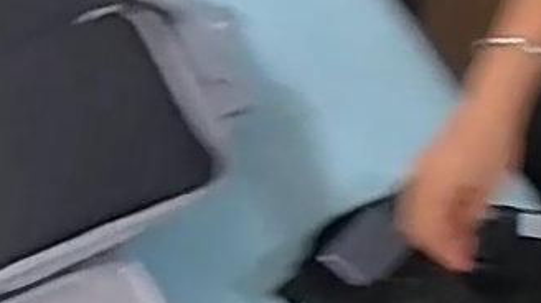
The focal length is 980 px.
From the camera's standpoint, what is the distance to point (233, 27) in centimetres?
109.8

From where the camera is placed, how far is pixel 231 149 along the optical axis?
3.331ft

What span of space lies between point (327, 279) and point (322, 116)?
28.9 centimetres

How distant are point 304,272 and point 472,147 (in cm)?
21.0

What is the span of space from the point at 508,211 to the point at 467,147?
19.2cm

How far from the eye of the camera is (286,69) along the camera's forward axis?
1191 millimetres

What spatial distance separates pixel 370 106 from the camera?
1167 millimetres

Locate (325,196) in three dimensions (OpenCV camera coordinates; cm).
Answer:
(5.7, 4.8, 103.7)

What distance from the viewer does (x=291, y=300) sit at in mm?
897

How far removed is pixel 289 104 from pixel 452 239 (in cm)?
30.3

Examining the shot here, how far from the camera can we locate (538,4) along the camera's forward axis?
81.0 cm

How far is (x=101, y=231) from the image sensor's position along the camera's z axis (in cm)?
87.4

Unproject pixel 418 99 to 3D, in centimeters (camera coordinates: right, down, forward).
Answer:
(16.9, -6.0, 116.8)

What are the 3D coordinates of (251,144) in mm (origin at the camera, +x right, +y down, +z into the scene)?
(-20, -8, 1026)

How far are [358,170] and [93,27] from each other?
13.02 inches

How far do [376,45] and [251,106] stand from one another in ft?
0.851

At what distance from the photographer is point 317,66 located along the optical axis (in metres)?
1.195

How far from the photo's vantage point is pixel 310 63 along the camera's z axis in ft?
3.932
